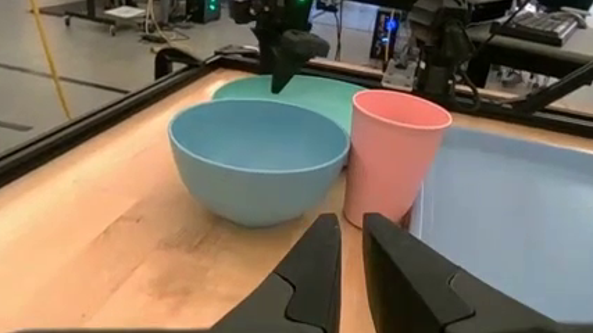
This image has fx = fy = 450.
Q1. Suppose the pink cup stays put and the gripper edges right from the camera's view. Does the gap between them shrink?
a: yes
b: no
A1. a

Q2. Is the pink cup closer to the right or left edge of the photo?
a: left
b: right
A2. b

